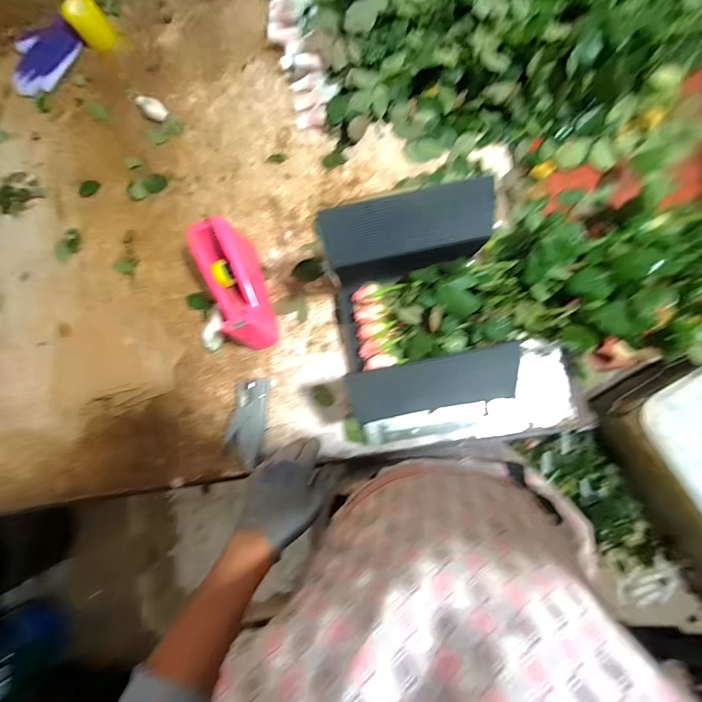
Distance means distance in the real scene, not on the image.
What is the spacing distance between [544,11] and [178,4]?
69.3 centimetres

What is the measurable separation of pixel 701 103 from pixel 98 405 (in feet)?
3.814

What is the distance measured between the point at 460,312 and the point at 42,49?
3.172ft

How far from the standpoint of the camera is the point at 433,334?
50.1cm

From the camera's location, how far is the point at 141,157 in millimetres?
656

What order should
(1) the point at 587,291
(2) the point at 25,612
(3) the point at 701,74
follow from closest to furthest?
(1) the point at 587,291, (3) the point at 701,74, (2) the point at 25,612

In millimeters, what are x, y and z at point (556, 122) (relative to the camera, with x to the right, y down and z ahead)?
(354, -393, 584)

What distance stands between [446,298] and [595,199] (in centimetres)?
33.3

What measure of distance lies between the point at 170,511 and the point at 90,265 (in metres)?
0.818

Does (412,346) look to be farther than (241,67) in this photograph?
No

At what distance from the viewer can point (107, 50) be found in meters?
0.692

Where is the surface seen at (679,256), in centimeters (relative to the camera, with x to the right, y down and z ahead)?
(51.1, -14.7, 52.8)

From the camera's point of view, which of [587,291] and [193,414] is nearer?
[587,291]

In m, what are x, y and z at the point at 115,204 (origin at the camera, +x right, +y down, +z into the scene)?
(-0.451, -0.280, 0.650)

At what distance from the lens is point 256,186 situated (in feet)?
2.074

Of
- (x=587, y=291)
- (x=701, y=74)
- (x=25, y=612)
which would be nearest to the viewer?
(x=587, y=291)

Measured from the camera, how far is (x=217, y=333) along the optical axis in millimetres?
574

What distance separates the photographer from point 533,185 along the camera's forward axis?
59.9 centimetres

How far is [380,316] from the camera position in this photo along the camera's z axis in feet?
1.784

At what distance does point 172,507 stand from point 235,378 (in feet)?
2.548

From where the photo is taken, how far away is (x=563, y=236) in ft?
1.528

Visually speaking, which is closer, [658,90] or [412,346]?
[412,346]

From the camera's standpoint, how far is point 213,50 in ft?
2.226
